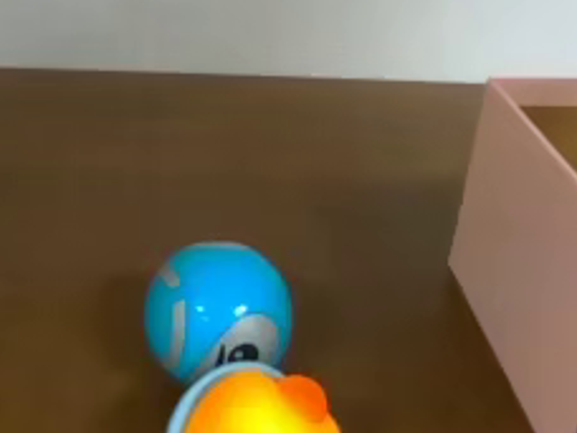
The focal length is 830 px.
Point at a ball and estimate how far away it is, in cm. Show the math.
Pixel: (216, 297)
Edges: (144, 321), (289, 295)
Size in pixels = sqrt((289 - 144)**2 + (321 - 295)**2) = 147 px
Actual size ~ 5.8 cm
Distance from the camera = focal length * actual size / size in pixels = 830 * 5.8 / 147 = 32.7 cm
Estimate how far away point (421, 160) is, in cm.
51.7
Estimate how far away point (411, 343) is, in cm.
37.1
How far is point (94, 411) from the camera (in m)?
0.33
